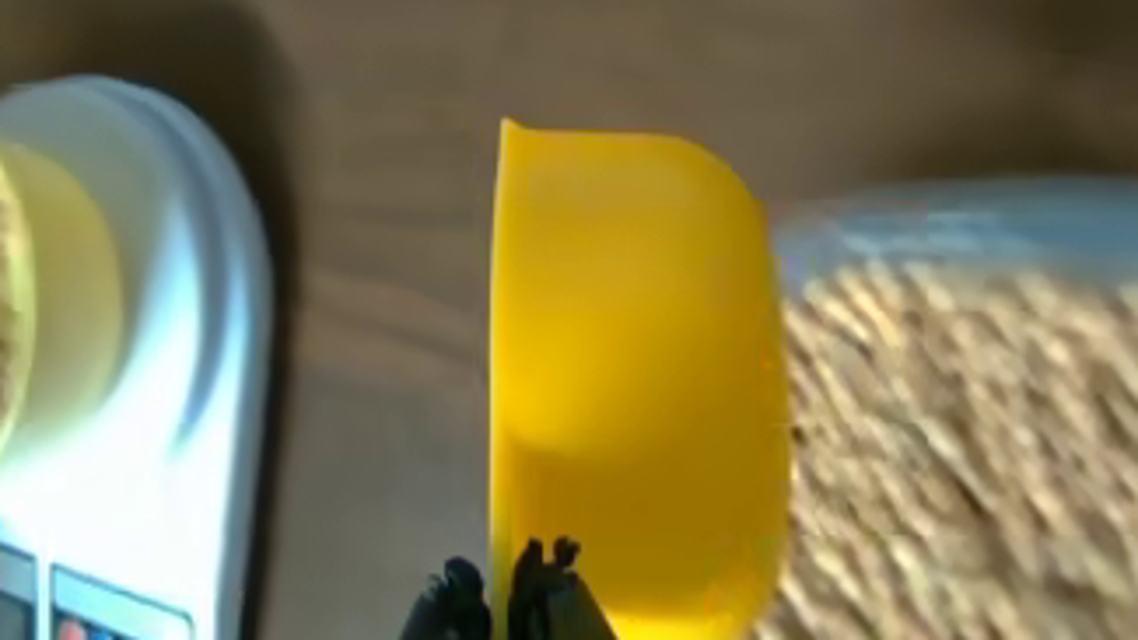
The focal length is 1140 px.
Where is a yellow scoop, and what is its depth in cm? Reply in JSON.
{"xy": [639, 393], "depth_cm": 11.4}
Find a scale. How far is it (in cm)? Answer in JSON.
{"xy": [78, 568], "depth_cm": 37.2}
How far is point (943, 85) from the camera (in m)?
0.264
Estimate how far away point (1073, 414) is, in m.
0.200
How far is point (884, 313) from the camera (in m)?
0.215
